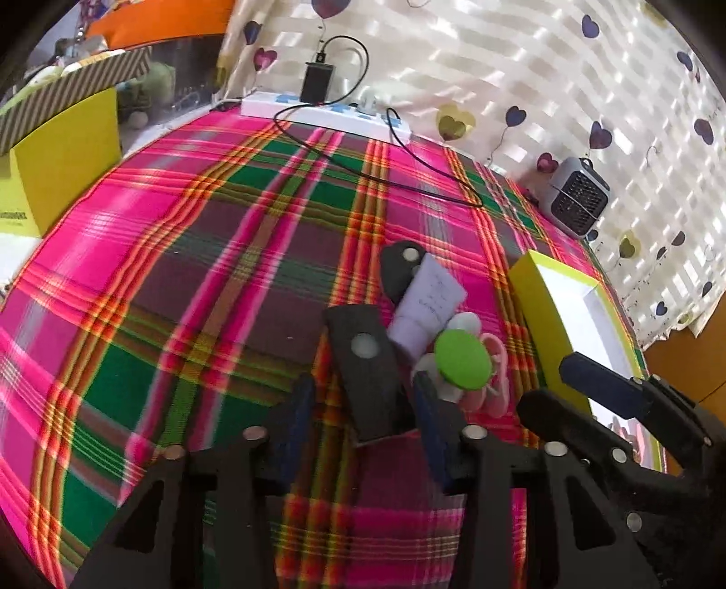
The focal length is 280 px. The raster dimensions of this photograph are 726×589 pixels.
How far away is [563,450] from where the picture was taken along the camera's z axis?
6.1 centimetres

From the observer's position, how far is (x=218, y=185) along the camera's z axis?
0.20 metres

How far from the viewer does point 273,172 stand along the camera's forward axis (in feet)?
0.74

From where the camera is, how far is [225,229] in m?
0.17

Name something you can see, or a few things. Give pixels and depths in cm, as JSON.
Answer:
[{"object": "green disc", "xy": [462, 360], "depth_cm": 12.6}, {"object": "plaid tablecloth", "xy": [181, 272], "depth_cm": 14.0}]

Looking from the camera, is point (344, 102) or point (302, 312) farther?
point (344, 102)

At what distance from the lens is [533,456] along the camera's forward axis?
0.214 feet

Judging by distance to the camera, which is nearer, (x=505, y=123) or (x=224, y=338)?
(x=224, y=338)

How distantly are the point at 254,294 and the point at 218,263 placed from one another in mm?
34

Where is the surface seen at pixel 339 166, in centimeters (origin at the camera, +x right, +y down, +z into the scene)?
(-2.4, -14.7, 26.3)

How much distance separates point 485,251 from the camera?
0.804ft

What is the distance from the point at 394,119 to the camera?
370 millimetres

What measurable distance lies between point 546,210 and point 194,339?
1.680ft

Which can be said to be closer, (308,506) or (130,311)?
(308,506)

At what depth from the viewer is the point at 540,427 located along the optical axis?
88mm

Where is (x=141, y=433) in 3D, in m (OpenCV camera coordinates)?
(-0.099, 0.056, 0.087)

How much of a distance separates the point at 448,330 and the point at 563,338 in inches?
3.85

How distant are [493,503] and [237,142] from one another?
0.35 m
